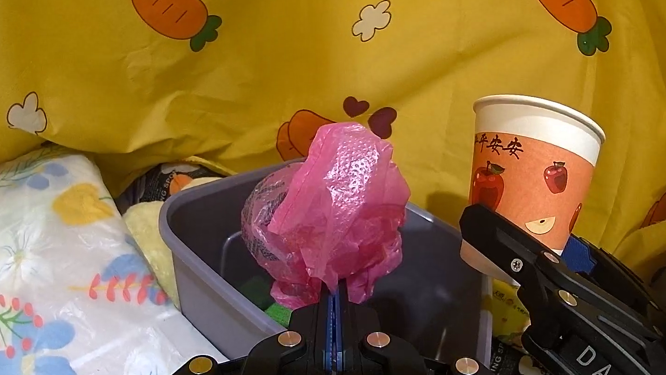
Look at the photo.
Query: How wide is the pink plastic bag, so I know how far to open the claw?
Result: 64 millimetres
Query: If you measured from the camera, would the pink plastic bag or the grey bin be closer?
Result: the pink plastic bag
